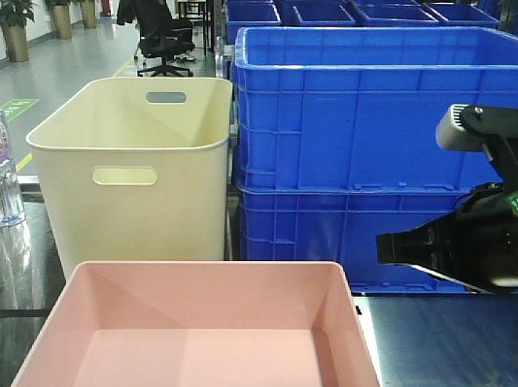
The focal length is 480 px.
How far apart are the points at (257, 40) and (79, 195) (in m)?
0.424
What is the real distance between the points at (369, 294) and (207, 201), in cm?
27.2
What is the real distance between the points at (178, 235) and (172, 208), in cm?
4.1
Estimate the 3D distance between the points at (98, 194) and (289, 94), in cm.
26.2
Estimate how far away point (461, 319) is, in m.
0.648
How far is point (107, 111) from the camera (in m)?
0.890
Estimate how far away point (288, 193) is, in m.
0.617
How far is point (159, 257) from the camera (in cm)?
63.8
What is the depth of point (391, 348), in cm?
59.8
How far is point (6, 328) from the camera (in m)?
0.630
